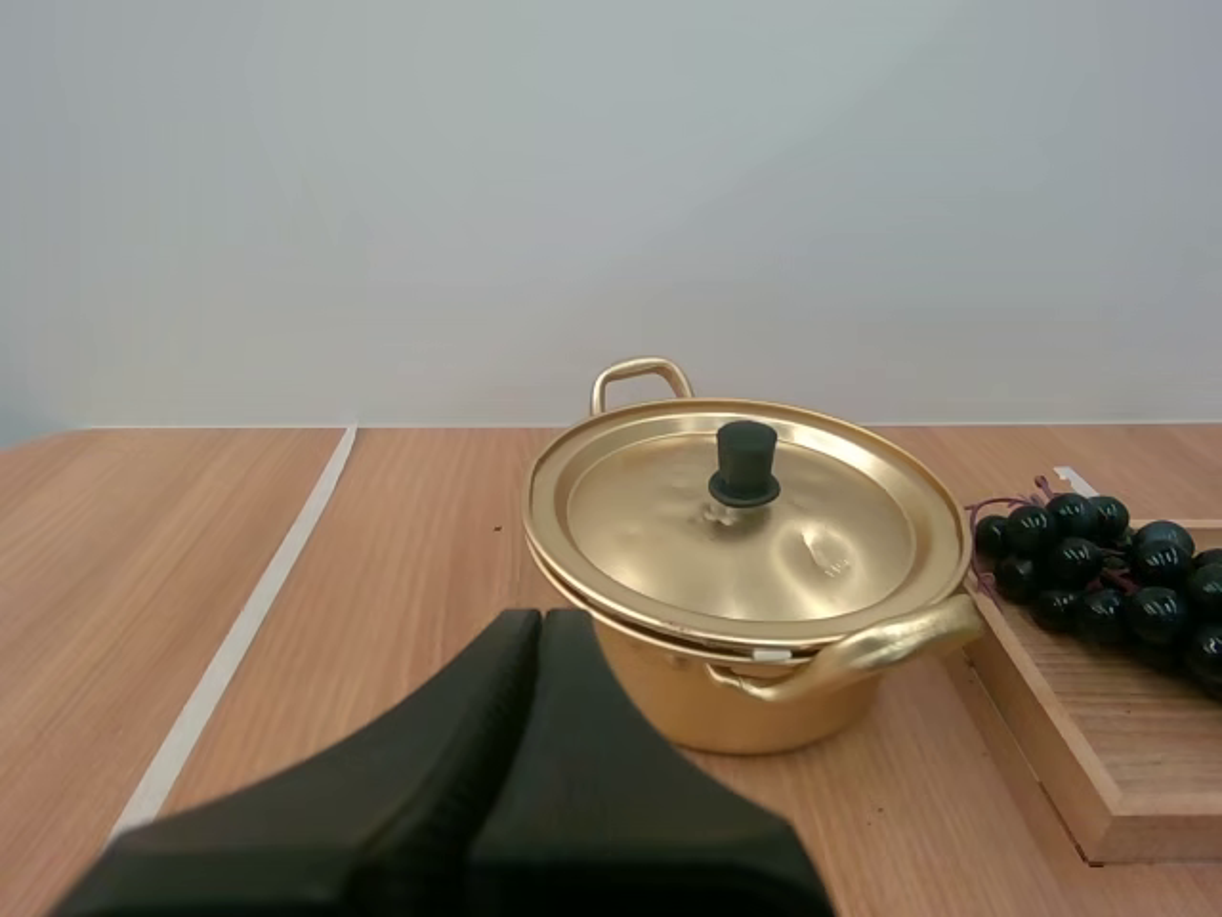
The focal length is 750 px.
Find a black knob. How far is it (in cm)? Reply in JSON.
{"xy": [745, 482], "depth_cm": 27.7}
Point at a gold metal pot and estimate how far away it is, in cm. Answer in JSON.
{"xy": [760, 554], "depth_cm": 25.8}
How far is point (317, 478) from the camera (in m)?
0.43
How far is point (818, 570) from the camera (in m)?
0.25
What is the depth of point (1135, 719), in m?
0.28
